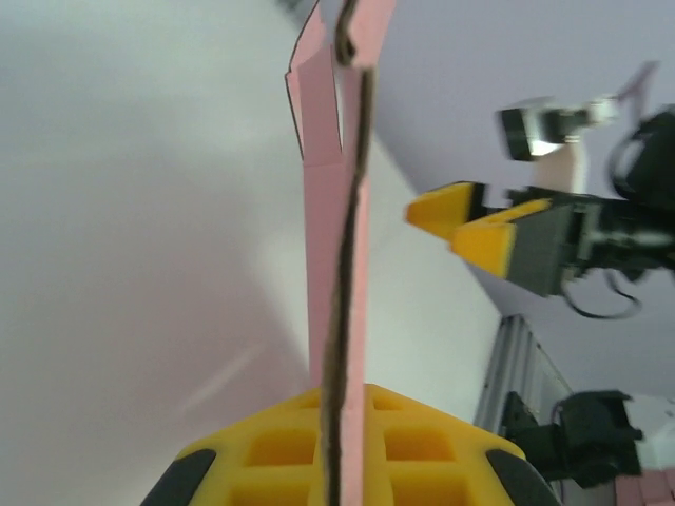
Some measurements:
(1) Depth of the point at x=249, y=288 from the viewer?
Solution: About 37.0 cm.
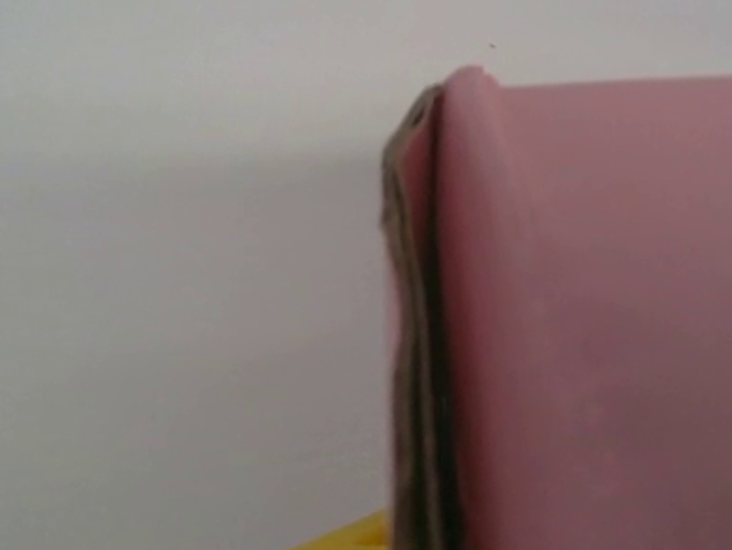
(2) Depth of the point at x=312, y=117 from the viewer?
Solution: About 29.9 cm.
